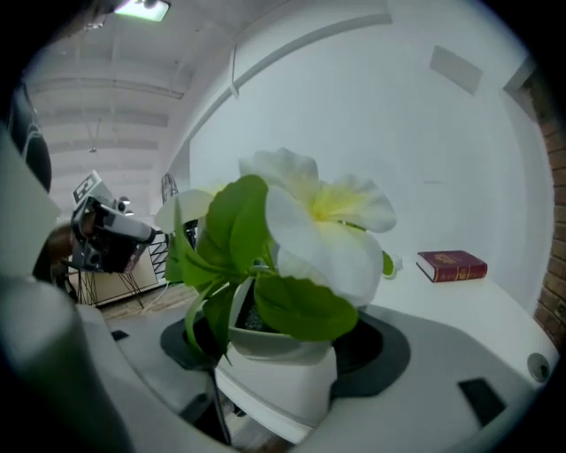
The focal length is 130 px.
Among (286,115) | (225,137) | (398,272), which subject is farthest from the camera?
(225,137)

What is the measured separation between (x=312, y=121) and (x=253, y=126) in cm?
42.4

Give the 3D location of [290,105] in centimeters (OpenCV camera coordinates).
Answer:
(3.9, -68.0, 57.8)

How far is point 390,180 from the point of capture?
1.339ft

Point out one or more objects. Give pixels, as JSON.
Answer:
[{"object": "potted flower", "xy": [284, 264]}]

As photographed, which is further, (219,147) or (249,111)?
(219,147)

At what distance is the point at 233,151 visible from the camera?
2.874 feet

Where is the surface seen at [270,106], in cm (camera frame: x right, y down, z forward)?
(-8.1, -75.5, 64.8)

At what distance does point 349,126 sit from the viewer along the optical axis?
17.80 inches

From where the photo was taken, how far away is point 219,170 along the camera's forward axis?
3.290ft

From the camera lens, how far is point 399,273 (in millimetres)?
341

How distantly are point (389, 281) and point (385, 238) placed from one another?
193 millimetres

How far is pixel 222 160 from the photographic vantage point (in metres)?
0.96

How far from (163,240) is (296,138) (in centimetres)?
284.0

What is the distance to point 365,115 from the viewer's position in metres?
0.40

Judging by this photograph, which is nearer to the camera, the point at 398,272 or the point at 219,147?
the point at 398,272

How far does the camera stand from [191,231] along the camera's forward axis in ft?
3.27

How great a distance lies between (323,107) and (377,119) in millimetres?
259
